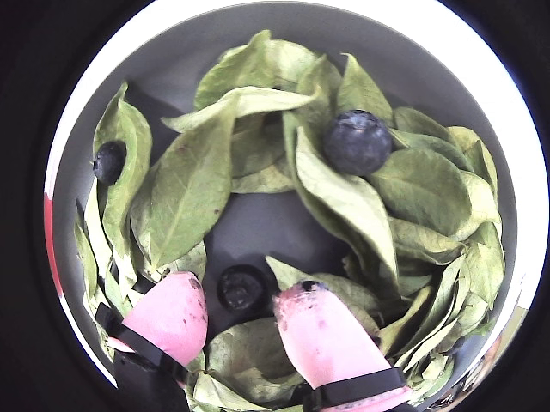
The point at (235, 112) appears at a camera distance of 0.099 meters.
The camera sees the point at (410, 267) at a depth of 0.107 meters.
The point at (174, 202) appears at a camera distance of 0.104 meters.
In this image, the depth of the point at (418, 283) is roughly 0.106 meters.
